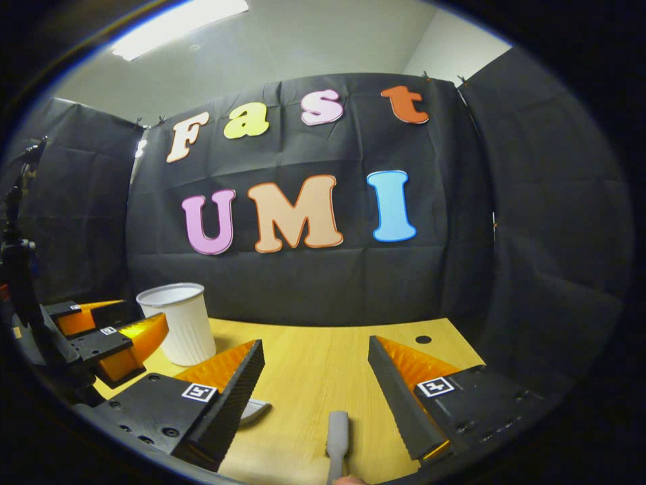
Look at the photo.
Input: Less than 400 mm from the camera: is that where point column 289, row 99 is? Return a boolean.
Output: False
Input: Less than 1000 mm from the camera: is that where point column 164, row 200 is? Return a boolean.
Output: True
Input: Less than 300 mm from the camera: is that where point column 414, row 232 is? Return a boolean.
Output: False
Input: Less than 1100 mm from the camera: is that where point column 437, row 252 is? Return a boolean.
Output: True
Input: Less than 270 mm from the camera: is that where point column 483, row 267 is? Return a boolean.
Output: False
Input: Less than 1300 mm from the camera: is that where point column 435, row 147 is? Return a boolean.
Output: True
